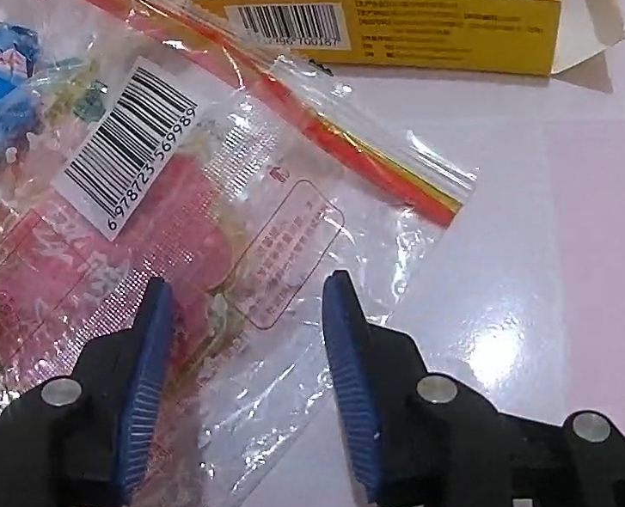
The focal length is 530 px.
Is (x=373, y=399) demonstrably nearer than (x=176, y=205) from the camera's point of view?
Yes

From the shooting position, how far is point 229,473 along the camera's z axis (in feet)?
0.41

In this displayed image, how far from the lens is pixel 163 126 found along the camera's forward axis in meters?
0.13

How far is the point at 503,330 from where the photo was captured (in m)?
0.12

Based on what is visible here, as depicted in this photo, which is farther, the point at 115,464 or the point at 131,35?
the point at 131,35

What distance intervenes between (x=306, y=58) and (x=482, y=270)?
0.09 metres

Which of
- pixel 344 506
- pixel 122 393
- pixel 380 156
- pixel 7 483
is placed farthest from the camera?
pixel 380 156

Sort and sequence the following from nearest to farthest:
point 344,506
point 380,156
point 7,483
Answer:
point 7,483 → point 344,506 → point 380,156

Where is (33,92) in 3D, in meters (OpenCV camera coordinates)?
(-0.087, -0.049, 0.143)

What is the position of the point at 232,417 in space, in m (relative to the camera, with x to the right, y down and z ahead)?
(-0.019, 0.042, 0.129)

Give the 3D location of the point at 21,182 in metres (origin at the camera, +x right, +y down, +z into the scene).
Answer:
(-0.089, -0.019, 0.143)

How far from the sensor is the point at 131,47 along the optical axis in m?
0.13

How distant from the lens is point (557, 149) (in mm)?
140

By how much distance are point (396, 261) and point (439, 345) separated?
0.082 ft

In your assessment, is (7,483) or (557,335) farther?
(557,335)

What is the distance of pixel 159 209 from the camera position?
0.417 feet

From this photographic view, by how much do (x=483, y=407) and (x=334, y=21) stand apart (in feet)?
0.39

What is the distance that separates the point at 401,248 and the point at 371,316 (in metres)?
0.02

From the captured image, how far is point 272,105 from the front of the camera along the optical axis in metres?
0.13

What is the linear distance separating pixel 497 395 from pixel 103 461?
89 millimetres

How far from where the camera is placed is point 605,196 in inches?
5.19

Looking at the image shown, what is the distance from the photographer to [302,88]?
0.463ft

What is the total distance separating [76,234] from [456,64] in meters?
0.12
